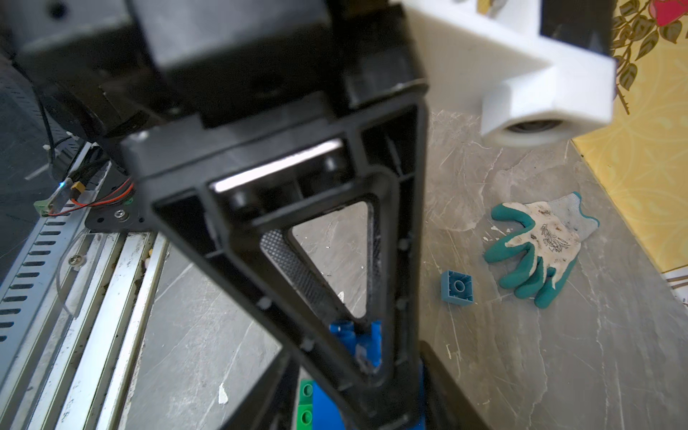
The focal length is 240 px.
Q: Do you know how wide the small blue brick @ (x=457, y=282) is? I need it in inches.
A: Something like 1.5 inches.
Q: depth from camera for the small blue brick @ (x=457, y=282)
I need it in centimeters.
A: Its depth is about 30.1 centimeters.
